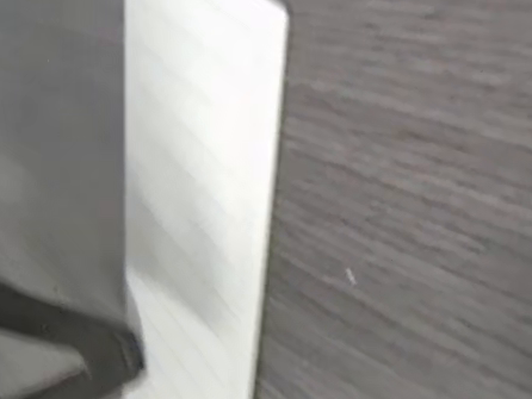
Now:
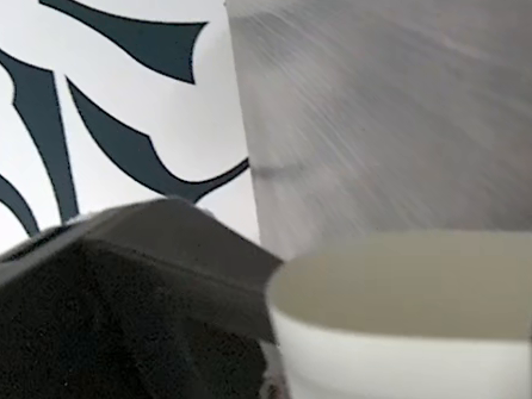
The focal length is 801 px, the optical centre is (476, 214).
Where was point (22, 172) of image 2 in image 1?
out of view
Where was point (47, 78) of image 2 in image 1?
out of view
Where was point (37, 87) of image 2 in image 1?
out of view
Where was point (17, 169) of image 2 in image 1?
out of view
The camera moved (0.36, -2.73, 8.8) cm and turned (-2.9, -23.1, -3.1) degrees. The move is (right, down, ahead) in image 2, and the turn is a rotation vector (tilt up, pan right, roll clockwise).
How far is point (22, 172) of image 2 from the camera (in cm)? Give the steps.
Match in image 1: out of view, so can't triangulate
Depth by eye ≈ 57.4 cm
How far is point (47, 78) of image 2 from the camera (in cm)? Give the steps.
Match in image 1: out of view, so can't triangulate
Depth by eye ≈ 56.3 cm
